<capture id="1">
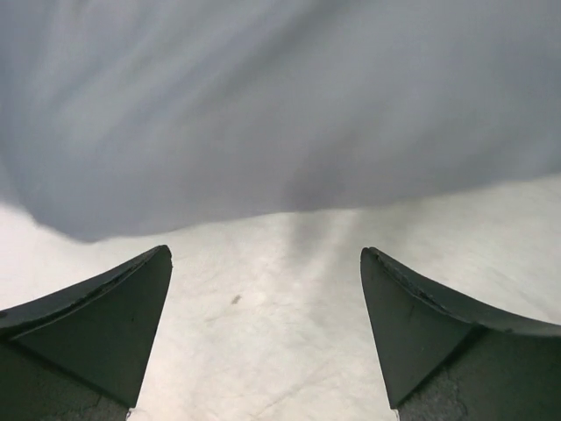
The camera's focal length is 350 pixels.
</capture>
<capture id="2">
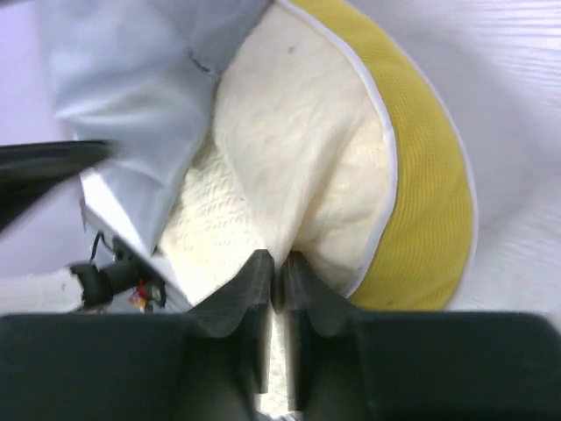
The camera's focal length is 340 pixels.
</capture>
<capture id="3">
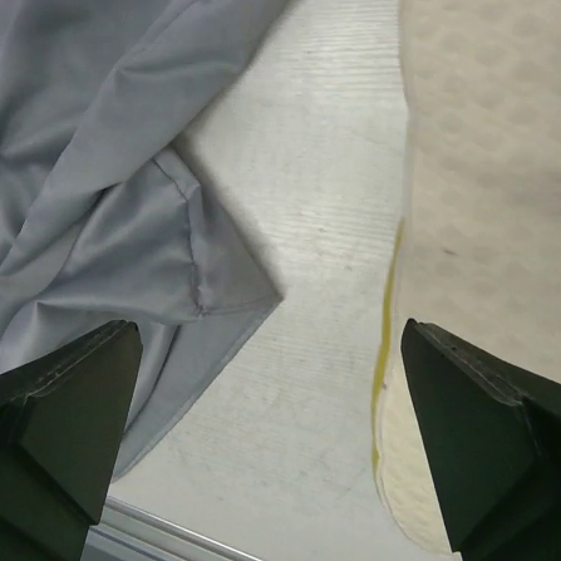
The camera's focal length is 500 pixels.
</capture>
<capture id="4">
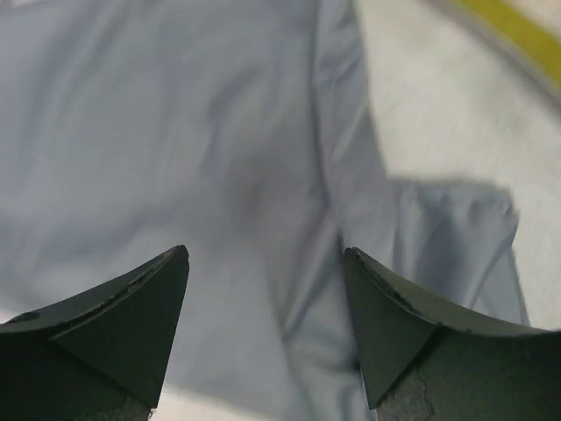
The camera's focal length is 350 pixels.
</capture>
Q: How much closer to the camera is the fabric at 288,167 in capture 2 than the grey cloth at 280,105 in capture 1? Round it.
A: 19 cm
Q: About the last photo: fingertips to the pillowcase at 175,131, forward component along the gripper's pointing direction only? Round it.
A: 16 cm
